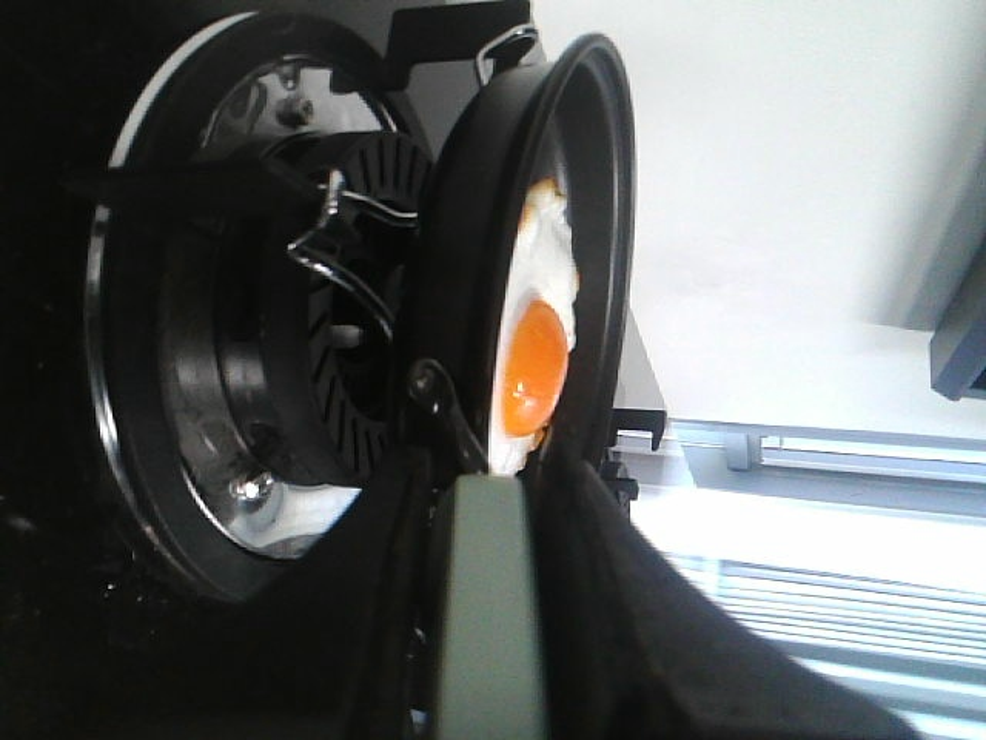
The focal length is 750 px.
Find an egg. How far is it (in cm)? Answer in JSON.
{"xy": [535, 339], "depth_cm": 23.4}
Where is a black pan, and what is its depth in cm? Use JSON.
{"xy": [450, 315], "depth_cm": 15.8}
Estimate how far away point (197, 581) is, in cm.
20.7
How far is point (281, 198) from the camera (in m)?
0.146
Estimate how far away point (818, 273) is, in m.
0.697
